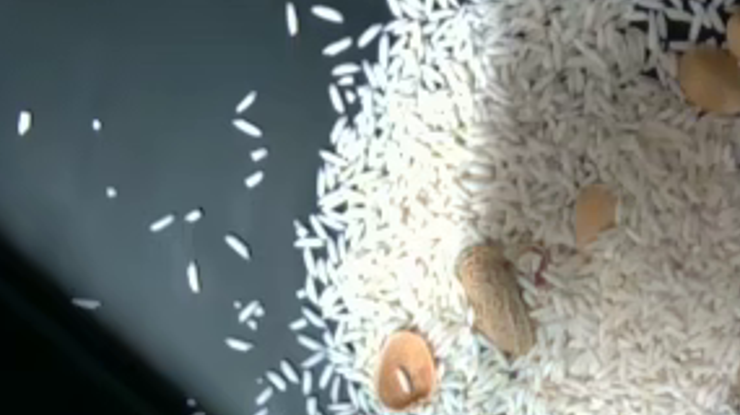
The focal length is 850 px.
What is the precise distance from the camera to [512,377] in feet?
0.627

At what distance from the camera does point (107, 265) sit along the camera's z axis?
0.203 meters

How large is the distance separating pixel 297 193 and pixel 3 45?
2.82 inches

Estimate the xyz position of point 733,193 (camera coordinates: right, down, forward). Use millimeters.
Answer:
(82, -3, 182)

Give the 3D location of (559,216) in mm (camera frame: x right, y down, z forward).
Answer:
(43, 2, 186)

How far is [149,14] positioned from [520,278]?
10.0cm

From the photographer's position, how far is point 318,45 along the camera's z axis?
7.57 inches

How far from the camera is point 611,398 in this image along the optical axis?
0.189 m

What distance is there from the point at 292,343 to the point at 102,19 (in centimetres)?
8.3

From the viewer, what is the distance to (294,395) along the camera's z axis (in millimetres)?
201

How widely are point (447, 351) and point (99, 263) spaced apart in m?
0.083

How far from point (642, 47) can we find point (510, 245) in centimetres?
5.2

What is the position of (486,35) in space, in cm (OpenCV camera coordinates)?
(2.6, -3.7, 18.7)

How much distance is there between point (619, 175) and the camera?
0.605 ft

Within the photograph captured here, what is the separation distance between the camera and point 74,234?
0.204 meters

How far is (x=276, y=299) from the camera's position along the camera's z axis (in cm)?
19.9

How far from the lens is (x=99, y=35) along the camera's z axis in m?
0.199

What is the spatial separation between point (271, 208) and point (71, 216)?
46 millimetres
